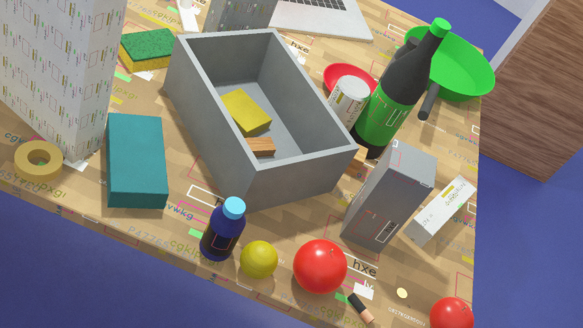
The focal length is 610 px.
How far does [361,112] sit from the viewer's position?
1136 millimetres

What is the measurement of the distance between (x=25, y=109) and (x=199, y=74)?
0.888 ft

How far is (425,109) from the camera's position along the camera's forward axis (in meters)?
1.21

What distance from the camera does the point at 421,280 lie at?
101.8 cm

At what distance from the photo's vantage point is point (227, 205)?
836mm

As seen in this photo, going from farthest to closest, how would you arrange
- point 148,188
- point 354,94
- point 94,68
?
point 354,94 → point 148,188 → point 94,68

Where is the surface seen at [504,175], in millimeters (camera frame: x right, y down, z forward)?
(938, 50, 2665)

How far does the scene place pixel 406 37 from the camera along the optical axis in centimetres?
142.3

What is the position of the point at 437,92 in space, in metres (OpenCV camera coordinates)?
(0.316, -0.155, 1.308)

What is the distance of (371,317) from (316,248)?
140 mm

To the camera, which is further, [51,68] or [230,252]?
[230,252]

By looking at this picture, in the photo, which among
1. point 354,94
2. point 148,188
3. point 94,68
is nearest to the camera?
point 94,68

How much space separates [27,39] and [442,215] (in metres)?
0.72

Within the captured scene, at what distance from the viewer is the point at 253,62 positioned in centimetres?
115.7

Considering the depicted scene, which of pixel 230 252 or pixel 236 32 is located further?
pixel 236 32

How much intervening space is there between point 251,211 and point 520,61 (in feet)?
5.72

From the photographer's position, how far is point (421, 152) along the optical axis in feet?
3.06

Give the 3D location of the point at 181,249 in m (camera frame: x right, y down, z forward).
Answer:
(-0.162, 0.127, 0.895)

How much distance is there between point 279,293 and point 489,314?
144.9 cm

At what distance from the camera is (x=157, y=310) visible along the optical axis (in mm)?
1706

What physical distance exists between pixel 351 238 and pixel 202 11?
23.61 inches

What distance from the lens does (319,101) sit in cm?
104.1
